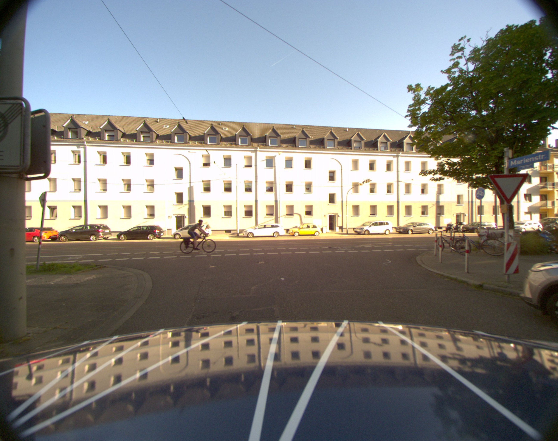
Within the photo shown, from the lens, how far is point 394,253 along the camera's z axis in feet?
34.0

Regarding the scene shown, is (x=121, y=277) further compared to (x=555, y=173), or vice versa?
(x=555, y=173)

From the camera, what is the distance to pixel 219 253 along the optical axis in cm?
1062

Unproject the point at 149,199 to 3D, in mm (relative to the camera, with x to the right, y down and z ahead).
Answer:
(-15269, -2773, 22990)

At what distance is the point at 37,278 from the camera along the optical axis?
628 cm

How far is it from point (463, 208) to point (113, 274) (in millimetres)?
38887

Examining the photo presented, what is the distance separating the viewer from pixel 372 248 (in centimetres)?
1230

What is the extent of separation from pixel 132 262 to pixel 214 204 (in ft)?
51.7

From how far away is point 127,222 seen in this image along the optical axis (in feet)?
74.5

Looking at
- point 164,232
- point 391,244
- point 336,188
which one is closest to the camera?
point 391,244

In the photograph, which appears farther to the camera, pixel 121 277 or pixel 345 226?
pixel 345 226

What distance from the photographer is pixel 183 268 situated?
23.9 ft

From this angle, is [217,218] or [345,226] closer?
[217,218]

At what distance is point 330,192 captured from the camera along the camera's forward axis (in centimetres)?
2573

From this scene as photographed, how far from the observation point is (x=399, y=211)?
2695 centimetres

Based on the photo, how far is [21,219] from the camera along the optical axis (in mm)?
21706

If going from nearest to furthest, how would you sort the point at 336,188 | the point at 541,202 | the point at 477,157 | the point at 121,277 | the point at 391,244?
the point at 121,277, the point at 477,157, the point at 391,244, the point at 336,188, the point at 541,202

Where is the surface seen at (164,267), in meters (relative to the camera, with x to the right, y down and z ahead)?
(-4.45, 1.74, 7.56)

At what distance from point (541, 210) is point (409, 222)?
23.6 m

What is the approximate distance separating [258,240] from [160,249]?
8.24 metres

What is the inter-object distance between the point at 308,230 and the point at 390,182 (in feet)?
47.4

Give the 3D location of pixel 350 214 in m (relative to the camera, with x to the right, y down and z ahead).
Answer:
(9.32, -1.13, 26.03)

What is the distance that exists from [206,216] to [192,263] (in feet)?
56.0
